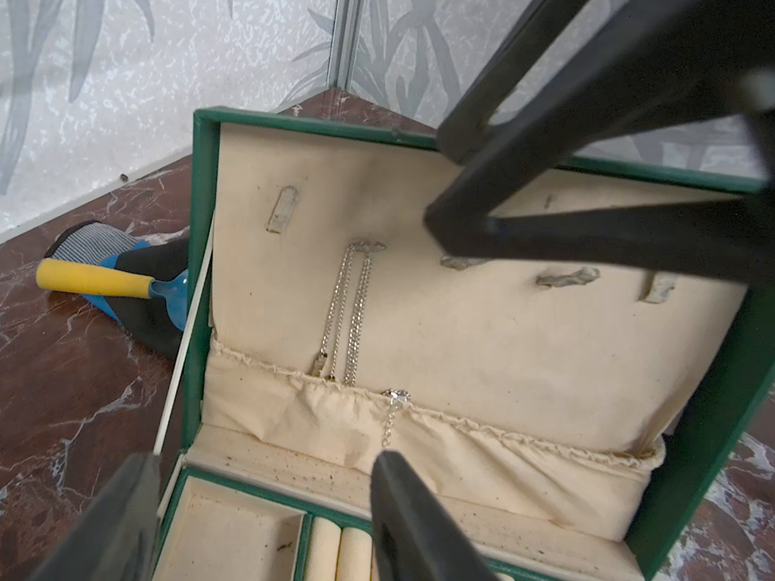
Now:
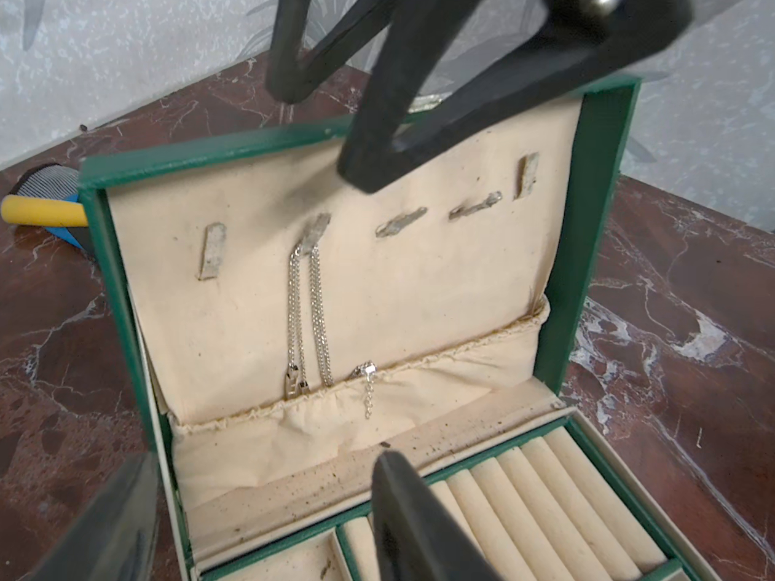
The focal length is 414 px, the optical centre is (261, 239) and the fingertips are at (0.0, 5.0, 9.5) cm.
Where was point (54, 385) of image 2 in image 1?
[83, 495]
